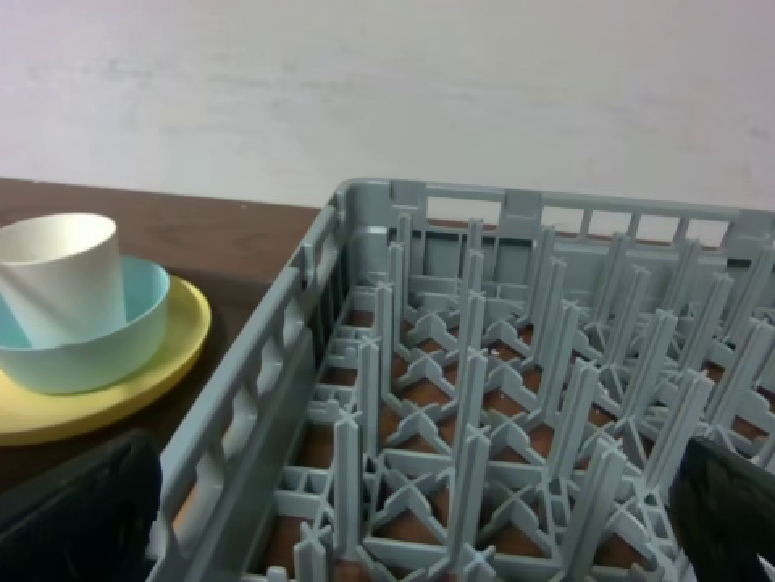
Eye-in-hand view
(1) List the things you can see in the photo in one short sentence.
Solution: There is a white cup, a light blue bowl, a yellow plate and a grey plastic dish rack.
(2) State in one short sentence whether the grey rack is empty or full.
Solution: The grey rack looks empty.
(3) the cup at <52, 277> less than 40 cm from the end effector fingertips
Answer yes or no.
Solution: Yes.
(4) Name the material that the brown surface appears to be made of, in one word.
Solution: Wood
